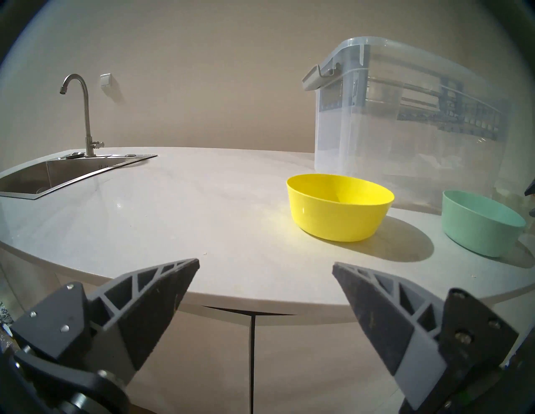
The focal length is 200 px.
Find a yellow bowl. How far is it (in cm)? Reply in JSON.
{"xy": [338, 213], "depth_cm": 17.9}
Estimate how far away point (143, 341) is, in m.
0.063
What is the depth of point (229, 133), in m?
1.143
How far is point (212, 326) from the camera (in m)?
0.134
